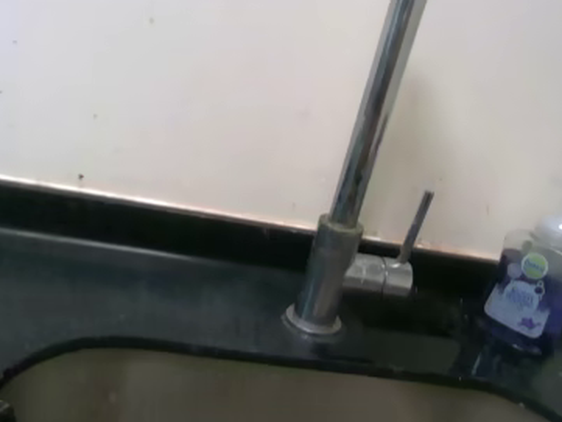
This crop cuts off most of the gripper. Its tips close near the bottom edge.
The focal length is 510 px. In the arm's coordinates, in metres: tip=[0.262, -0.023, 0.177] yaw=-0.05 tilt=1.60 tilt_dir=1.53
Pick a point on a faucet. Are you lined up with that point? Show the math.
Faucet: at (369, 150)
Spot straight below the gripper: below the image
Offset right in the image ≈ 0.071 m
Offset up in the image ≈ 0.289 m
Image right, in the arm's axes = (cos(yaw), sin(yaw)) = (cos(-0.05), sin(-0.05)) = (0.999, -0.050)
Image up, in the arm's axes = (-sin(yaw), cos(yaw)) = (0.050, 0.999)
Move = offset right · image right + offset up · image up = 0.071 · (0.999, -0.050) + 0.289 · (0.050, 0.999) = (0.085, 0.285) m
New position = tip + move = (0.262, -0.023) + (0.085, 0.285) = (0.347, 0.262) m
Length of the move = √(0.085² + 0.285²) = 0.297 m
Lined up (within 0.02 m)? 0.297 ≥ 0.02, so no
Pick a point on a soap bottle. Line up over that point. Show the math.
Soap bottle: at (534, 282)
Spot straight below the gripper: below the image
Offset right in the image ≈ 0.244 m
Offset up in the image ≈ 0.311 m
Image right, in the arm's axes = (cos(yaw), sin(yaw)) = (cos(-0.05), sin(-0.05)) = (0.999, -0.050)
Image up, in the arm's axes = (-sin(yaw), cos(yaw)) = (0.050, 0.999)
Move = offset right · image right + offset up · image up = 0.244 · (0.999, -0.050) + 0.311 · (0.050, 0.999) = (0.259, 0.298) m
New position = tip + move = (0.262, -0.023) + (0.259, 0.298) = (0.521, 0.275) m
Length of the move = √(0.259² + 0.298²) = 0.395 m
Lined up to begin with (within 0.02 m)? 0.395 ≥ 0.02, so no
